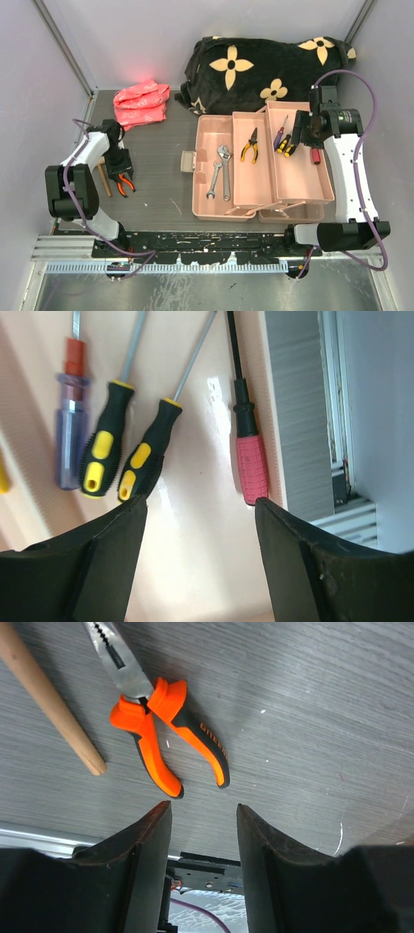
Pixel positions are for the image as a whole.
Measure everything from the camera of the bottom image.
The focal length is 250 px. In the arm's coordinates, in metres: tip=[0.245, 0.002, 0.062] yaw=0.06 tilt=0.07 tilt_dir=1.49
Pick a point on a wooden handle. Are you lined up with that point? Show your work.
Wooden handle: at (52, 700)
Spot straight below the gripper: (203, 764)
Error right in the picture: about -0.087 m
Error up in the picture: about 0.045 m
Picture right, in the arm's axes = (cos(yaw), sin(yaw)) = (cos(0.06), sin(0.06)) = (0.998, 0.060)
Picture up, in the arm's axes = (-sin(yaw), cos(yaw)) = (-0.060, 0.998)
Move = error right * picture right + error up * picture up = -0.087 * (0.998, 0.060) + 0.045 * (-0.060, 0.998) = (-0.090, 0.040) m
New position = tip + move = (0.245, 0.002) + (-0.090, 0.040) = (0.155, 0.042) m
Distance to move = sqrt((-0.090)^2 + 0.040^2) = 0.098 m
Lined up (within 0.02 m)? 0.098 >= 0.02, so no
